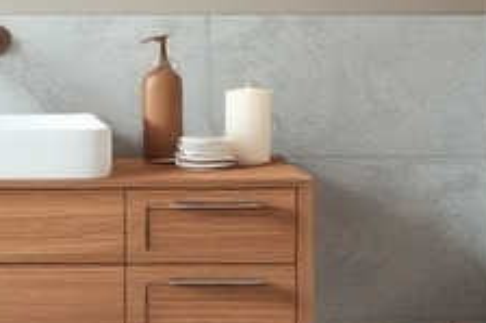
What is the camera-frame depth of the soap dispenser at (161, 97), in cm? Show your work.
Edge pixels: (162, 33), (161, 163)
True span parallel to the image plane ≈ 27.2 cm
Apparent span = √((162 - 161)² + (163 - 33)²) = 130 px
Focal length ≈ 2250 px
Distance = focal length · true span / apparent span = 2250 · 27.2 / 130 = 470.8 cm
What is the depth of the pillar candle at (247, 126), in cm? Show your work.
Edge pixels: (248, 86), (247, 165)
True span parallel to the image plane ≈ 16.5 cm
Apparent span = √((248 - 247)² + (165 - 86)²) = 79 px
Distance = focal length · true span / apparent span = 2250 · 16.5 / 79 = 469.9 cm
